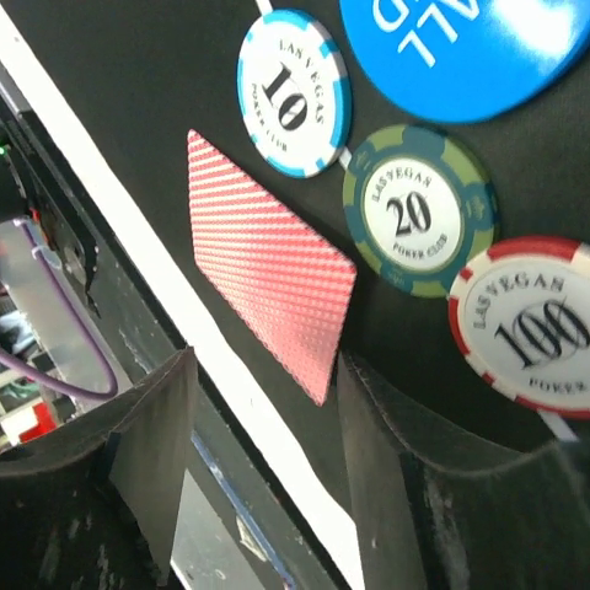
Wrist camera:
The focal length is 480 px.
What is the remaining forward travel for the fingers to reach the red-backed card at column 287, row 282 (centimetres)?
2.3 centimetres
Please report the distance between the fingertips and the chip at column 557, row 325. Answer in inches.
3.3 inches
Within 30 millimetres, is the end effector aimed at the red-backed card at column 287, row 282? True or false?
True
